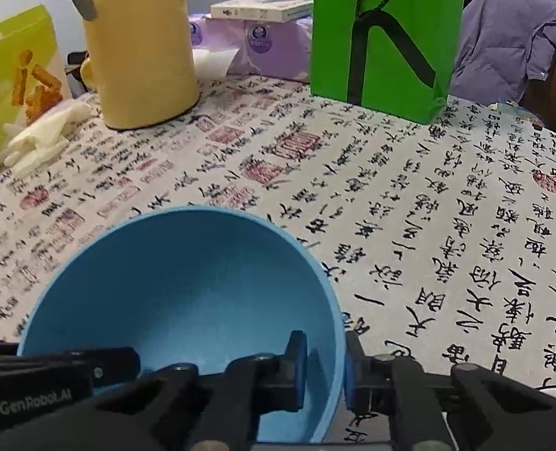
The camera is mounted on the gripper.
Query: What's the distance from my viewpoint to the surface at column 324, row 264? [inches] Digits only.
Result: 10.8
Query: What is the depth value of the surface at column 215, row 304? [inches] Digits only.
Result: 7.6
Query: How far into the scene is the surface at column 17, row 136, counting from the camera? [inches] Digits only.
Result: 17.3
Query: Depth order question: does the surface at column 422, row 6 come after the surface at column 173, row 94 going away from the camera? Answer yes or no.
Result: No
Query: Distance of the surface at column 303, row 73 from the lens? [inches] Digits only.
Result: 21.2
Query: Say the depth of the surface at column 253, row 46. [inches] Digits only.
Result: 21.5
